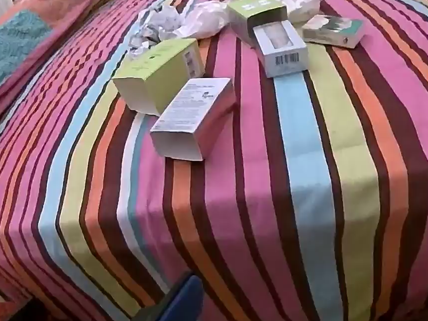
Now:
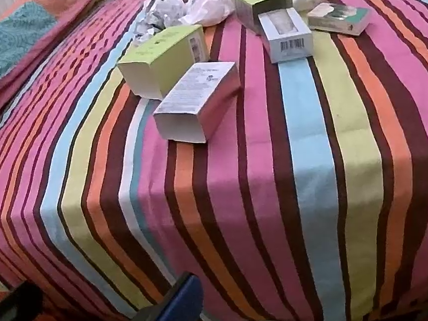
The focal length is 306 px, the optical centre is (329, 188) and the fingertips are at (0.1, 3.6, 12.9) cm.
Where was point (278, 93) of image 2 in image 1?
[274, 109]
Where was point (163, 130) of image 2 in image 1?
[160, 148]
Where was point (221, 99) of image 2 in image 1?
[217, 116]
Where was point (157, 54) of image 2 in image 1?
[152, 69]
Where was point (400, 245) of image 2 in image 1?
[397, 258]
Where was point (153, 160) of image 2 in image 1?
[150, 176]
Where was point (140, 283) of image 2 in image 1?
[138, 297]
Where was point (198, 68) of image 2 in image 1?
[193, 84]
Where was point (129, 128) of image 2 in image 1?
[125, 143]
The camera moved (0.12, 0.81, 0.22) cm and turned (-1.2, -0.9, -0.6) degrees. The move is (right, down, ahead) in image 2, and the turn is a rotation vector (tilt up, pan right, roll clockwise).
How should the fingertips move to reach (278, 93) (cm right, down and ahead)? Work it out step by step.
Same point in image 1: (274, 109)
Lens distortion: small
Without the rotation = (274, 109) rotated by (1.2, 0.9, 0.6) degrees = (280, 102)
Disparity in y = 102 - 93 = 9 px, too small to triangulate
Depth by eye ≈ 26.7 cm
Right of the camera ≈ -4.6 cm
Down from the camera ≈ -8.6 cm
Offset = (right, down, depth) - fingertips = (-4.6, -8.6, 26.7) - (0.1, 3.6, 12.9) = (-4.7, -12.2, 13.8) cm
Between the fingers? no
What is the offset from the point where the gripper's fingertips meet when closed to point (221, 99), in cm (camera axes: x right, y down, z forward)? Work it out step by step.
Same point in image 1: (217, 116)
Lens distortion: too large to triangulate
Depth by eye ≈ 24.0 cm
Right of the camera ≈ -9.1 cm
Down from the camera ≈ -7.5 cm
Offset = (right, down, depth) - fingertips = (-9.1, -7.5, 24.0) - (0.1, 3.6, 12.9) = (-9.2, -11.1, 11.1) cm
Between the fingers? no
